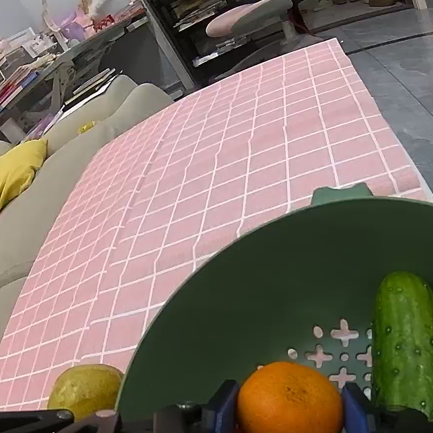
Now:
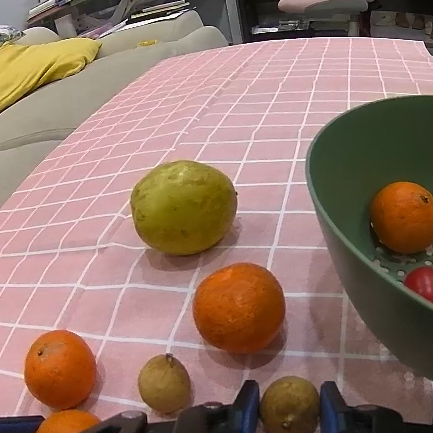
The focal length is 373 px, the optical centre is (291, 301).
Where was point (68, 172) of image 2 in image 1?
[29, 334]
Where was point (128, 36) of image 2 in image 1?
[68, 124]
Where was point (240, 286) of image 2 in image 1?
out of view
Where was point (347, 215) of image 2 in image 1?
hidden
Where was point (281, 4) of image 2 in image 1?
[209, 30]
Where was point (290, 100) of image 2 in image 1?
[193, 193]
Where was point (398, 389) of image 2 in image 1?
out of view
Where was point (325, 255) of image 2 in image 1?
hidden
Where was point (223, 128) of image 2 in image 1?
[134, 259]
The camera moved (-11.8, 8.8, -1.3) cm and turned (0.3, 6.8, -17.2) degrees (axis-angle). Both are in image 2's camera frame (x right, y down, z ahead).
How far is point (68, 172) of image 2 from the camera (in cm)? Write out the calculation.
In image 1: (29, 334)
Lens distortion: too large to triangulate
Estimated depth ≈ 36.6 cm
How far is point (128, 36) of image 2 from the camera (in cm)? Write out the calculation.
In image 1: (68, 124)
Lens distortion: too large to triangulate
Estimated depth ≈ 100.2 cm
